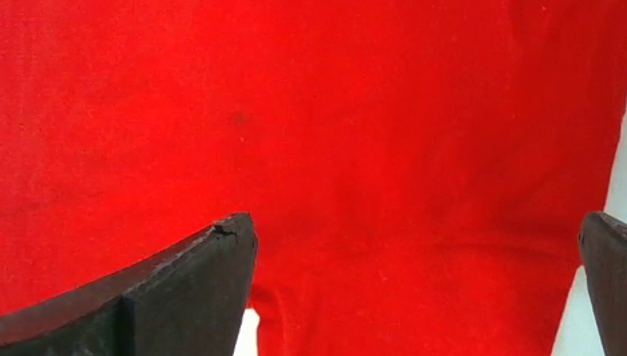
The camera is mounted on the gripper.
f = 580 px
Report the depth value at the point at (618, 271). I need it in m. 0.114 meters
What's the depth of the point at (108, 127) in this frame in m? 0.436 meters
Which would the camera see as farther away: the point at (178, 257) or the point at (26, 79)? the point at (26, 79)
what is distance of the point at (360, 337) to the camera
I need it in m. 0.323 meters
need distance the point at (334, 241) to the point at (178, 257)
I need it in m. 0.222 meters
